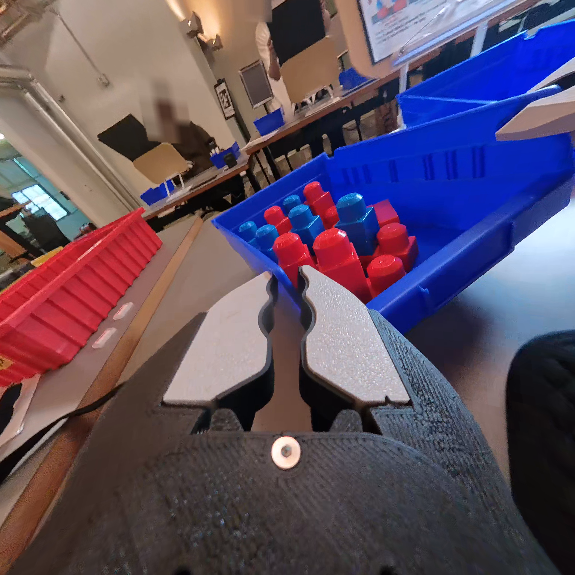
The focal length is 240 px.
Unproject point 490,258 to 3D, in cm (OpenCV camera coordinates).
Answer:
(13.1, -1.9, 15.6)

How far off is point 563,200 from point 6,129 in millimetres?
5734

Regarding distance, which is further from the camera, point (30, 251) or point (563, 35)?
point (30, 251)

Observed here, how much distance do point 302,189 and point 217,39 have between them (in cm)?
536.0

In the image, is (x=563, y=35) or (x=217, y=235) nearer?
(x=563, y=35)

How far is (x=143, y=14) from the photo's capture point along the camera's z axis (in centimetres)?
327.0

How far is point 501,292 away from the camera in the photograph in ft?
0.686

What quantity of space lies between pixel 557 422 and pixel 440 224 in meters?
0.187

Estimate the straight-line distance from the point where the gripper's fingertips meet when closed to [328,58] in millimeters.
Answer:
1893

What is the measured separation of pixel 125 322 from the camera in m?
0.405

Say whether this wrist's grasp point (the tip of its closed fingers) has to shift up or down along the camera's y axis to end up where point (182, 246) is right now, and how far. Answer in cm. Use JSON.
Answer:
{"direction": "up", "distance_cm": 9.3}

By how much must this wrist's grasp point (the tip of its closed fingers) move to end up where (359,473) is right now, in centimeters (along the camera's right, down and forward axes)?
(1.4, 4.5, -9.7)

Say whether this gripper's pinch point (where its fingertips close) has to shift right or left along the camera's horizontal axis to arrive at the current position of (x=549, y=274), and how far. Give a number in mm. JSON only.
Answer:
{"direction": "right", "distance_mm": 220}

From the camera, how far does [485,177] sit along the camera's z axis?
200 millimetres

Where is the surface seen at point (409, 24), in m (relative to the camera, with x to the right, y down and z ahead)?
(0.213, -0.459, 0.421)

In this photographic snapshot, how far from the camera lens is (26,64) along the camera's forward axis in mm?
3478

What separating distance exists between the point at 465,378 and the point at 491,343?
37 mm

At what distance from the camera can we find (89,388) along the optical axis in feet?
1.014

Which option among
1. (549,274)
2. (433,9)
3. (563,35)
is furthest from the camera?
(433,9)

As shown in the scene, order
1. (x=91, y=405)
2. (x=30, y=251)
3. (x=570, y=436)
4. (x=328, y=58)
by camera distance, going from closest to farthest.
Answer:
(x=570, y=436) < (x=91, y=405) < (x=328, y=58) < (x=30, y=251)

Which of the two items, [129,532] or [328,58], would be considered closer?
[129,532]

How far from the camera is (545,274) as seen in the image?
0.204 m

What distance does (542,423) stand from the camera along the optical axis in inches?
5.06

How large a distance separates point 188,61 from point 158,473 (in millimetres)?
5117

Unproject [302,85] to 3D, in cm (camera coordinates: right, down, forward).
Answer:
(9.6, -128.1, 153.0)

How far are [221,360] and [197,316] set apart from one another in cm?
2.6

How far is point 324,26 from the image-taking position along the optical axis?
1.321 metres
